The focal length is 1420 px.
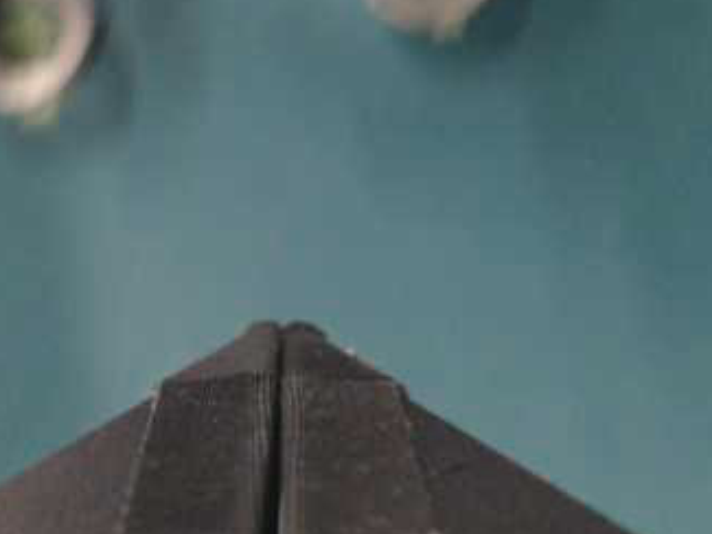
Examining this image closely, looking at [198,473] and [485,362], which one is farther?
[485,362]

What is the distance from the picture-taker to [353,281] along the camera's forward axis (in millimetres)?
247

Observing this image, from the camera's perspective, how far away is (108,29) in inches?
9.63

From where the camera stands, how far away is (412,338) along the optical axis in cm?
24.8

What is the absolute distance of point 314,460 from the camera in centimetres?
10.9

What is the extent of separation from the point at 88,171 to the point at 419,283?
2.38 inches

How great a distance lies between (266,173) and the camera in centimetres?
24.6

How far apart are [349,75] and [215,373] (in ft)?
0.397

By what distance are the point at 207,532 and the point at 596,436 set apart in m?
0.161

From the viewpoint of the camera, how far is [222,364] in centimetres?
13.6

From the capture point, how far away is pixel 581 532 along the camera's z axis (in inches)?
3.68

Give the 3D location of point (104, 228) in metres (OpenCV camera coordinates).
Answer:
(-0.044, -0.007, 0.246)

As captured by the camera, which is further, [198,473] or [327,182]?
[327,182]

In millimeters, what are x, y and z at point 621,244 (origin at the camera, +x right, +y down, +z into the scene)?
(45, -4, 247)

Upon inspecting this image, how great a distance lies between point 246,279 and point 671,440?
0.259ft

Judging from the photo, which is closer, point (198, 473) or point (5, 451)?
point (198, 473)

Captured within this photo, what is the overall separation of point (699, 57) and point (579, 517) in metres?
0.164

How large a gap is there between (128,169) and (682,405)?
0.342ft

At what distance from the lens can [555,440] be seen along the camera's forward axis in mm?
249

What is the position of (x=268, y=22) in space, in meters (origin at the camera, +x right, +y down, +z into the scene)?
(-0.015, -0.042, 0.245)

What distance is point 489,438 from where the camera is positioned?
249 mm
